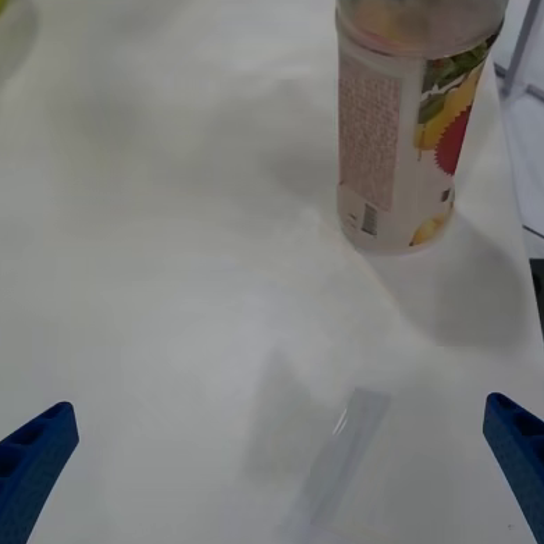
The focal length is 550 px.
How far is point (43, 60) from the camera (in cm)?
45.3
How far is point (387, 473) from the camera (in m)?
0.260
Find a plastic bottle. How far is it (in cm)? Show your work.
Pixel: (413, 77)
Endpoints: (337, 33), (500, 33)
Size in the image = 500 - 337 = 163 px
Physical size ≈ 6.2 cm
Depth = focal length × physical size / size in the image = 550 × 6.2 / 163 = 20.9 cm
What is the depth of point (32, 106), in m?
0.424
